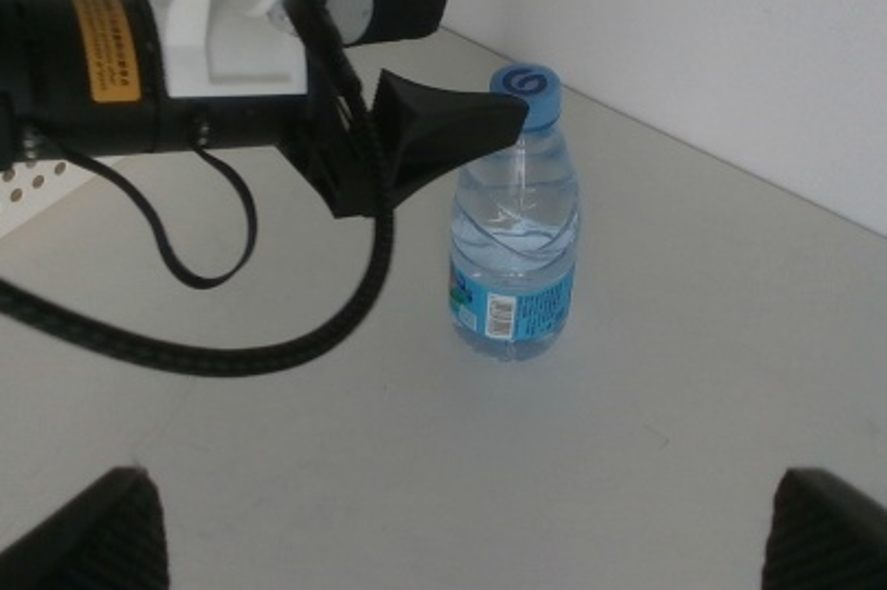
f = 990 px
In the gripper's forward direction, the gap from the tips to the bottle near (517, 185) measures 0.332 m.
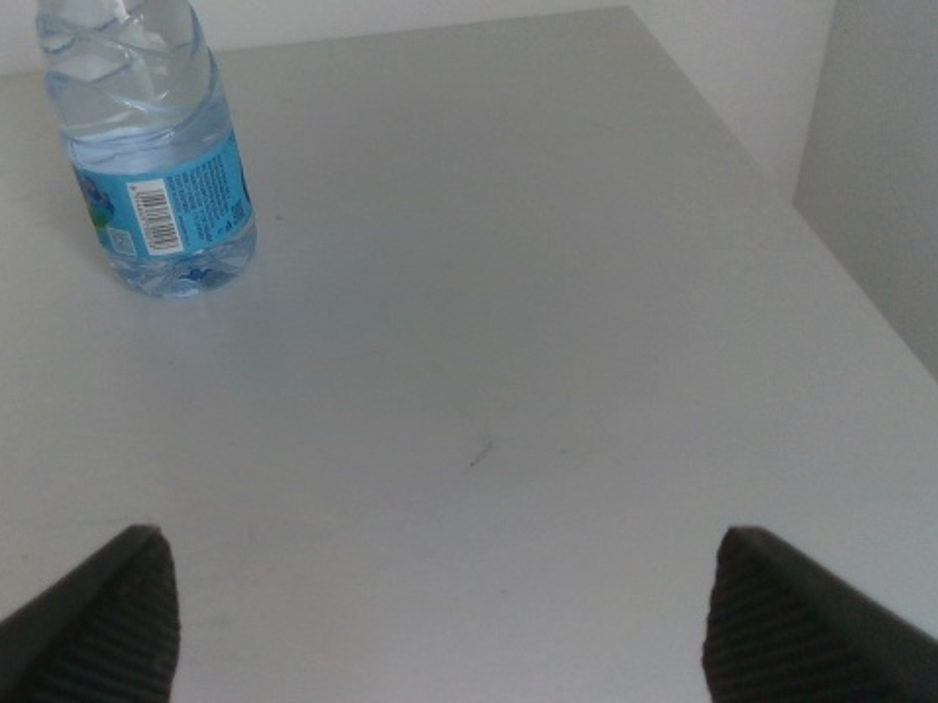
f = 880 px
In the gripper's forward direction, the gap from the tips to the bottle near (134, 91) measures 0.240 m.
